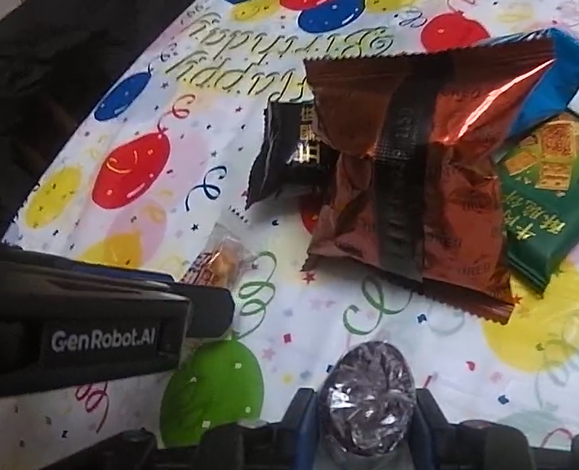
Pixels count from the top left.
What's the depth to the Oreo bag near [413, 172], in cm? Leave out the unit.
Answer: 15.8
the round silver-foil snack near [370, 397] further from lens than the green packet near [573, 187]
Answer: No.
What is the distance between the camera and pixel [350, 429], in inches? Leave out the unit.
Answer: 5.0
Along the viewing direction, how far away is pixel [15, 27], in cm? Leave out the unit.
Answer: 44.5
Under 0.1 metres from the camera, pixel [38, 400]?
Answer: No.
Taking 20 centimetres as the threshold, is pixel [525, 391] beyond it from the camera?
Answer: No.
